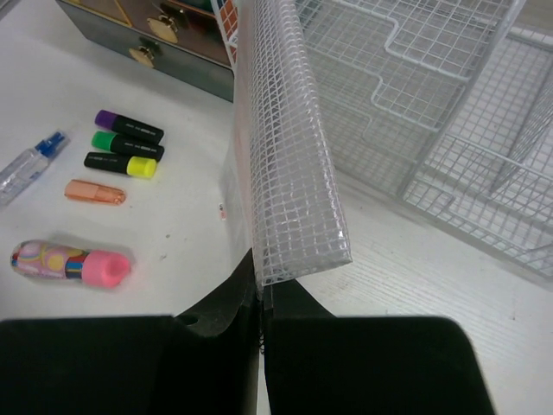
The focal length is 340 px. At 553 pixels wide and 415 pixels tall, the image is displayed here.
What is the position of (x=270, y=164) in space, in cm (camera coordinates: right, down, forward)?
(-0.3, -1.4, 10.7)

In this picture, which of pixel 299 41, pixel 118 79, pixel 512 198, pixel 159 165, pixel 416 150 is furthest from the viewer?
pixel 118 79

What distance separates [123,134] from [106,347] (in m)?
0.507

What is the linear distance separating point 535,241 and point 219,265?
355 millimetres

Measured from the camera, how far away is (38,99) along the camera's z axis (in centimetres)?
53.3

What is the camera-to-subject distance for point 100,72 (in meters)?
0.537

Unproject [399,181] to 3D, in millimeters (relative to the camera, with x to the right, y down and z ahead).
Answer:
(148, -34, 416)

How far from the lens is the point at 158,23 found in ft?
1.249

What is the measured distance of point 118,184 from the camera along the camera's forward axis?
462mm

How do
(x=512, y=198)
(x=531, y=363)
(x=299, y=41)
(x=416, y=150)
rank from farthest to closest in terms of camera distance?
1. (x=416, y=150)
2. (x=512, y=198)
3. (x=531, y=363)
4. (x=299, y=41)

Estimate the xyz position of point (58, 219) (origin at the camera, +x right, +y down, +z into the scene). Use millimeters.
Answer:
(-295, 12, 454)

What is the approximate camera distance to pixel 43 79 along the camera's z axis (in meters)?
0.546

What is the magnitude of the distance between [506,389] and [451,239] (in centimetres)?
15.4

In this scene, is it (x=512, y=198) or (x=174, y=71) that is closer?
(x=512, y=198)

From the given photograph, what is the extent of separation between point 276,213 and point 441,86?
44.9 centimetres

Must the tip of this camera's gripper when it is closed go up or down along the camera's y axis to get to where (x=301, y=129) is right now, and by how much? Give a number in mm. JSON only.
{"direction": "up", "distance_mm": 44}

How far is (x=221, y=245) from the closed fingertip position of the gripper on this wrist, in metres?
0.273

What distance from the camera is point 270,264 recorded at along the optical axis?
0.099 metres

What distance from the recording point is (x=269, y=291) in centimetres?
9.4

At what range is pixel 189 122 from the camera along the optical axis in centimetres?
48.4

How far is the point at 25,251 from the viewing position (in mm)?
398

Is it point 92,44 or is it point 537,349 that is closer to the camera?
point 537,349

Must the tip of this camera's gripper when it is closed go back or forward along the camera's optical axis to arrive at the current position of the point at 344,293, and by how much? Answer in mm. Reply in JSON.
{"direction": "forward", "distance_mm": 228}

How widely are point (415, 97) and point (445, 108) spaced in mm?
45

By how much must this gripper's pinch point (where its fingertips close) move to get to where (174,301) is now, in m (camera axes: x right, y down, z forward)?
(-0.116, 0.087, 0.248)

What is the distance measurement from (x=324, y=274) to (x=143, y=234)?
23.2 centimetres
